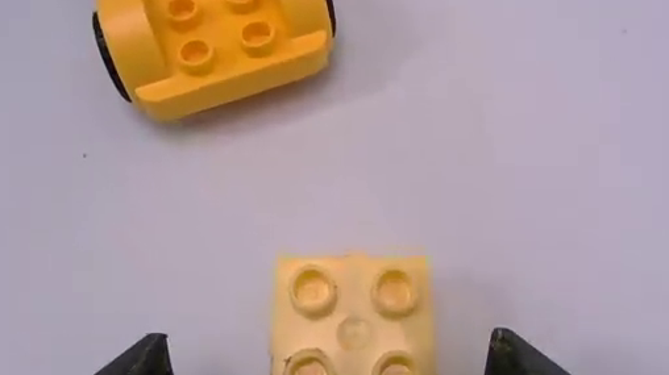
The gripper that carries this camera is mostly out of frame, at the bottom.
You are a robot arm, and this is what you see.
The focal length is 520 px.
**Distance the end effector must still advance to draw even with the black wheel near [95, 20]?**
64 millimeters

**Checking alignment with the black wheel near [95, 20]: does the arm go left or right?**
left

